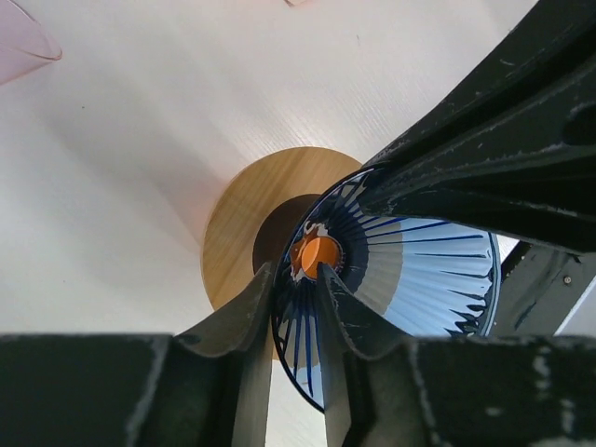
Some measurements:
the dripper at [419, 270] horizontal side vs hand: Right
